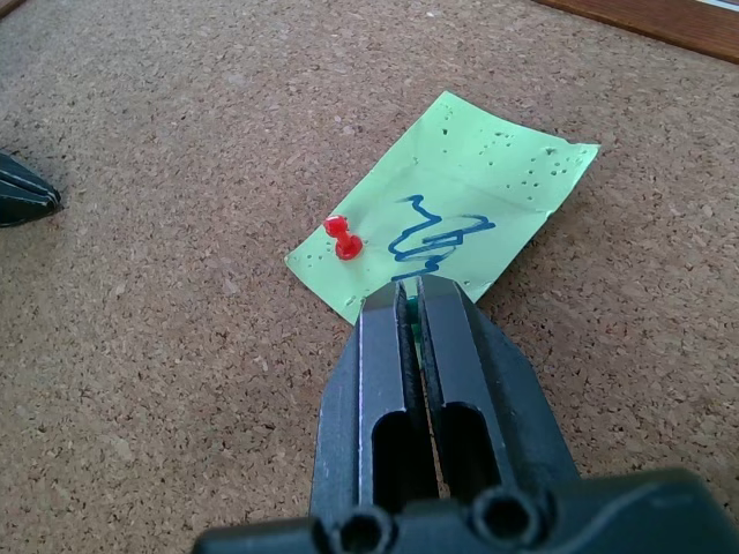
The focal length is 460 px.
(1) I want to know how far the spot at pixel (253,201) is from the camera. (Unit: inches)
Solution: Somewhere near 5.9 in.
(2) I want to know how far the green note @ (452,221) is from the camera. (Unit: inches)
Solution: Somewhere near 4.7 in.
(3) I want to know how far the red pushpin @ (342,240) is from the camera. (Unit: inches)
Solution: Somewhere near 5.1 in.
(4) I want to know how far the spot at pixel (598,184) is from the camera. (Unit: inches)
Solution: Somewhere near 5.4 in.
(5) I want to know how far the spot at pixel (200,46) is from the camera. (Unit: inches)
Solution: Somewhere near 7.3 in.
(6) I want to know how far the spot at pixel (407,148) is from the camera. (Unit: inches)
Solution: Somewhere near 5.8 in.
